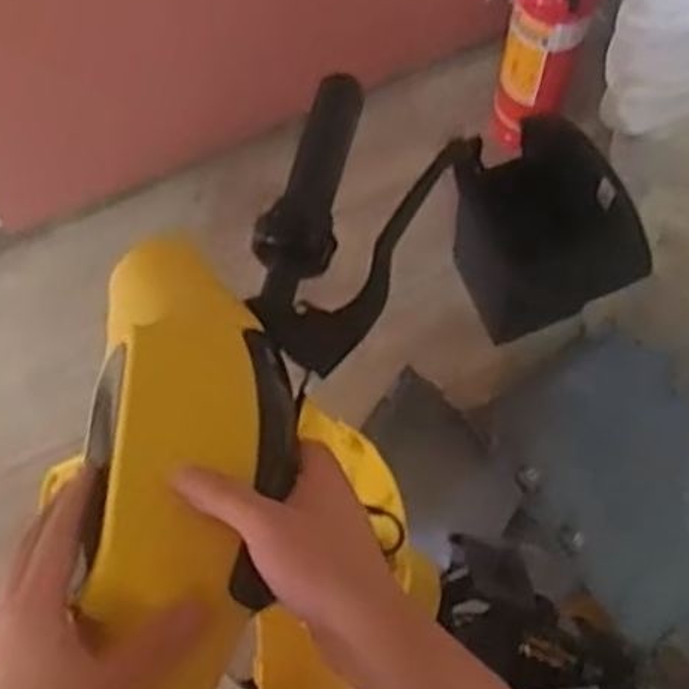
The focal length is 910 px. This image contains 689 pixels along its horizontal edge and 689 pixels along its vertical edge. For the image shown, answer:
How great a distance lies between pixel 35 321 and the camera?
160.7 cm

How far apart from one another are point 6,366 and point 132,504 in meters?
1.230

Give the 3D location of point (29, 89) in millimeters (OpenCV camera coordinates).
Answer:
(-586, -472, 1738)

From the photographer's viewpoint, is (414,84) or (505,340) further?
(414,84)

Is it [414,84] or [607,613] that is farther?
[414,84]

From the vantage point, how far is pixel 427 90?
1.760 metres

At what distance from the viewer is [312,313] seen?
22.93 inches

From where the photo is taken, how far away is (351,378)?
158.5 cm

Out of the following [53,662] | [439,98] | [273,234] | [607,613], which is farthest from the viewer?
[439,98]

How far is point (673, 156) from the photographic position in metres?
1.468

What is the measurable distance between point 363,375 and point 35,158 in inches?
31.19

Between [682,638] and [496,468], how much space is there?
0.384m

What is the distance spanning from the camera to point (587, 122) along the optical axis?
1610mm

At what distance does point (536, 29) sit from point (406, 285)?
451mm

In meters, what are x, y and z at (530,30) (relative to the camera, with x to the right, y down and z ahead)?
(0.293, -0.489, 1.457)

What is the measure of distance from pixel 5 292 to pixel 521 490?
3.108 feet

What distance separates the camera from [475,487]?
1391 millimetres

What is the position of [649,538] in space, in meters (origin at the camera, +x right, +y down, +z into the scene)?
(0.478, 0.305, 1.409)

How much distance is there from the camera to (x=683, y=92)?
1.207 m

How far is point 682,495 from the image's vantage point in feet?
4.582

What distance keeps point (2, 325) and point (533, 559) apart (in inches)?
40.72

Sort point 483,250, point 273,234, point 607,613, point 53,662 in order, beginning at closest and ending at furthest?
point 53,662, point 273,234, point 607,613, point 483,250

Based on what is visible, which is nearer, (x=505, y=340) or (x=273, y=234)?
(x=273, y=234)
